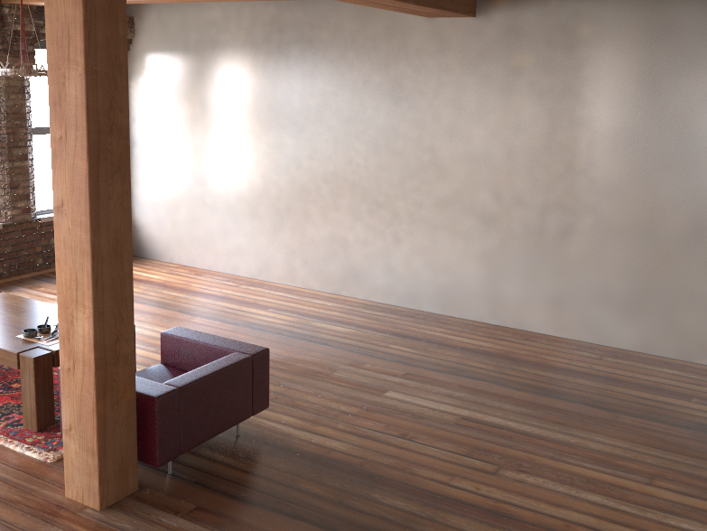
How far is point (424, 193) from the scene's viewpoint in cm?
841

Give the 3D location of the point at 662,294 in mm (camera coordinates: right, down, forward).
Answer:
(2851, 271, 7319)

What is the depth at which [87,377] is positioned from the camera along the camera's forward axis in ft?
14.7

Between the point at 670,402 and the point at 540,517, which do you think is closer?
the point at 540,517

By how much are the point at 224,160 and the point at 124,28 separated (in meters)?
5.53

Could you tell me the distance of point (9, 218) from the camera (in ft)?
30.6

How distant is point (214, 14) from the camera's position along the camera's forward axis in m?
9.44

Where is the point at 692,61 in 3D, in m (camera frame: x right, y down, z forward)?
(2.95, -1.77, 6.81)

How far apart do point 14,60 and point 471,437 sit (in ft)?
15.1

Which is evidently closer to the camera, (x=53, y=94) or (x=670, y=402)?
(x=53, y=94)

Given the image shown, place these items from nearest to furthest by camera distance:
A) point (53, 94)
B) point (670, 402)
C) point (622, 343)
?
1. point (53, 94)
2. point (670, 402)
3. point (622, 343)

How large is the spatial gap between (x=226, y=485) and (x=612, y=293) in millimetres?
4289

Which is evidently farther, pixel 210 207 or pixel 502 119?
pixel 210 207

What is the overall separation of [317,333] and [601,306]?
109 inches

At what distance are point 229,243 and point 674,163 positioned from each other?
5.32 meters

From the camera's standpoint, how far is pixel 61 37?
4.12 meters

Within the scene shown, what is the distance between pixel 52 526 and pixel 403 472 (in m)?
2.07

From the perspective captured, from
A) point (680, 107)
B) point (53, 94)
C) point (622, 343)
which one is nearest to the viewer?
point (53, 94)

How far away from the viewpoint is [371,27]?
838cm

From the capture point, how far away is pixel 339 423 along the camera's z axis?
5842 mm

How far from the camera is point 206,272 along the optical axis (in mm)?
10099

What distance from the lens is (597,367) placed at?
7109 millimetres

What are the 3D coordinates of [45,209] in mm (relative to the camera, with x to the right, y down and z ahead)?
(-3775, -697, 9916)
